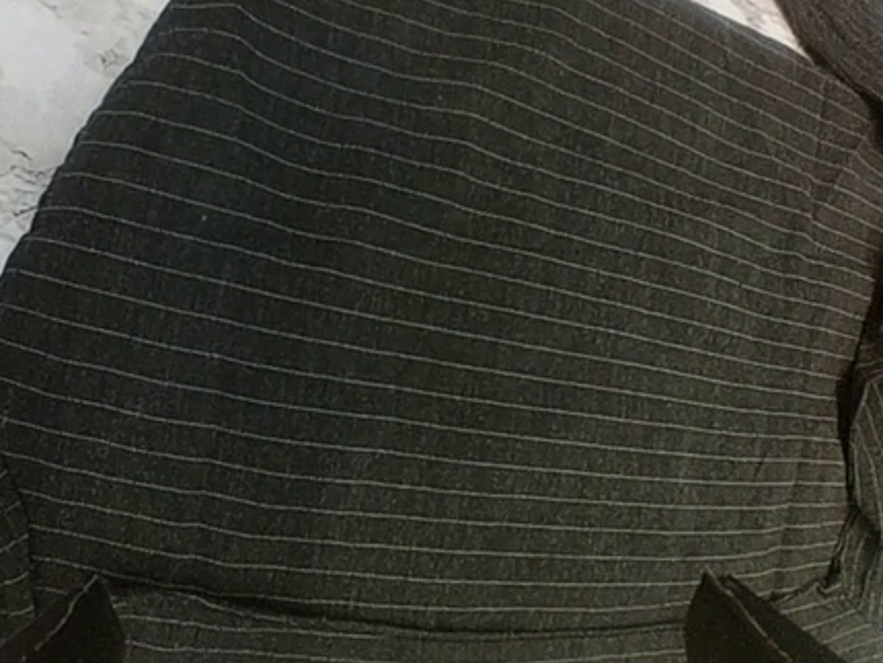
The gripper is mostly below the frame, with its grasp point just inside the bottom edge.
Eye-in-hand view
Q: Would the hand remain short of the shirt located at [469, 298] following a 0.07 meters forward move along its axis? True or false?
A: true
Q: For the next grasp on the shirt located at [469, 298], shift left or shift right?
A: right
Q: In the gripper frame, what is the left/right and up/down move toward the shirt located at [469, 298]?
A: right: 0.025 meters, down: 0.027 meters
